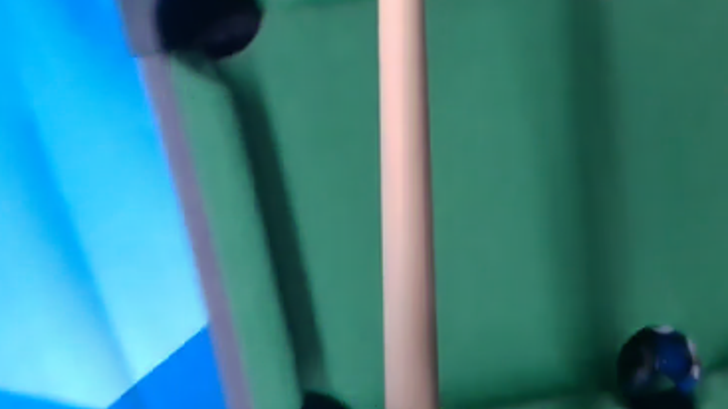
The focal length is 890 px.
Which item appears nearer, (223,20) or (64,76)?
(223,20)

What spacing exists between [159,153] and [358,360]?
12.8 cm

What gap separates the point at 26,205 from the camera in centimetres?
41.2

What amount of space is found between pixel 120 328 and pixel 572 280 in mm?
209

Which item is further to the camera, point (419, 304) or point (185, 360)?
point (185, 360)

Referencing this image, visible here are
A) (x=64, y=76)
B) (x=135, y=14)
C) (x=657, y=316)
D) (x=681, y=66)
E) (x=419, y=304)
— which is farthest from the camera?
(x=64, y=76)

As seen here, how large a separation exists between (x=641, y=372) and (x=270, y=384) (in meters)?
0.160

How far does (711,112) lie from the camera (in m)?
0.342

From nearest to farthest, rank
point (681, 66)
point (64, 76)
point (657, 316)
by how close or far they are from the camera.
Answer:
point (681, 66) → point (657, 316) → point (64, 76)

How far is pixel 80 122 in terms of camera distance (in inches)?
15.81

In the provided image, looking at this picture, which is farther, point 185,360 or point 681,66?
point 185,360

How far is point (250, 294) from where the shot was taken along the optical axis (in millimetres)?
345

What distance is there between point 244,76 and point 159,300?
131 mm

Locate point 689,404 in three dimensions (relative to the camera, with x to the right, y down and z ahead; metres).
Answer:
(0.135, 0.083, 0.367)

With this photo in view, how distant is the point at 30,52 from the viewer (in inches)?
15.53

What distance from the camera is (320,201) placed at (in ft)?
1.163

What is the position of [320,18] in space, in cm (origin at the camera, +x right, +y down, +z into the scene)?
(-1.6, -7.0, 33.7)

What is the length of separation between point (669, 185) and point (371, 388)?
14.7 centimetres

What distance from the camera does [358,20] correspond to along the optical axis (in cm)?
33.7

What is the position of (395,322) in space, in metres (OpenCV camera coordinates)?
(0.006, 0.022, 0.171)

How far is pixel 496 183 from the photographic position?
35.2cm

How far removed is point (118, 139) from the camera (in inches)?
15.88

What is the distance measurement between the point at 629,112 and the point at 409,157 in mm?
195
